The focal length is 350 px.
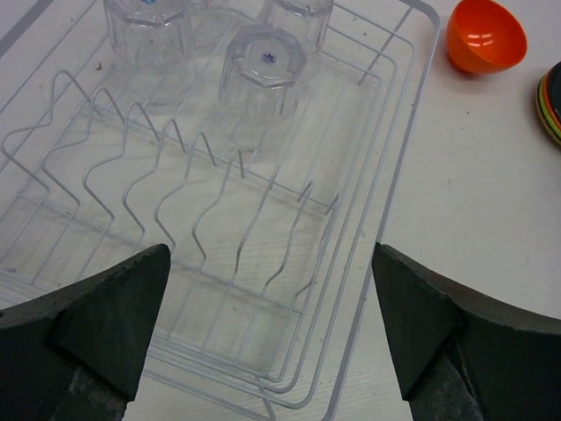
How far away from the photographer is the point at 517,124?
486 mm

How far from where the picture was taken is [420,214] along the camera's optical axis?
40.5cm

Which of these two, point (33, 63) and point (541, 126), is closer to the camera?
point (33, 63)

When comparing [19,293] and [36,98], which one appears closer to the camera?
[19,293]

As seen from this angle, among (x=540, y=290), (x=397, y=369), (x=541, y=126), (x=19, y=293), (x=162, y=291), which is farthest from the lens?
(x=541, y=126)

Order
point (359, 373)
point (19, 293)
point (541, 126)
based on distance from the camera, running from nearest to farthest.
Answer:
point (19, 293), point (359, 373), point (541, 126)

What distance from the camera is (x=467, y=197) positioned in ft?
1.40

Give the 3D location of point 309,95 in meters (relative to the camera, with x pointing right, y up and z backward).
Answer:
(0.035, 0.140, -0.422)

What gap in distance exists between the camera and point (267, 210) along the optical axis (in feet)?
1.20

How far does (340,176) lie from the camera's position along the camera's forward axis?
398 mm

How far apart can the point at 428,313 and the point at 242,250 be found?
26.7 centimetres

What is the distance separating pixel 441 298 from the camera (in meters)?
0.09

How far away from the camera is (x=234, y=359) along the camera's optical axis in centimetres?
31.5

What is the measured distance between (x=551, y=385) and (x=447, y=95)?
0.50 m

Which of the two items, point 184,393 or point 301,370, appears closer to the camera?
point 184,393

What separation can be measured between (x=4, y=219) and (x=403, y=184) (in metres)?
0.41

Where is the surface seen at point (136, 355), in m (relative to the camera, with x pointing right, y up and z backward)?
(-0.049, -0.049, -0.117)

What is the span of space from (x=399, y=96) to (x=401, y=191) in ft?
0.43

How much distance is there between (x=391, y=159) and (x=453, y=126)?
11.4 centimetres

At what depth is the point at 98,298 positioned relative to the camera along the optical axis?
0.09 metres

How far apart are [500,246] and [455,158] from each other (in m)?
0.12

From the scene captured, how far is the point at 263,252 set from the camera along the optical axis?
0.35m

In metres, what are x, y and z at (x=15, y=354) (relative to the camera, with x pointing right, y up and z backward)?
(-0.050, -0.027, -0.066)
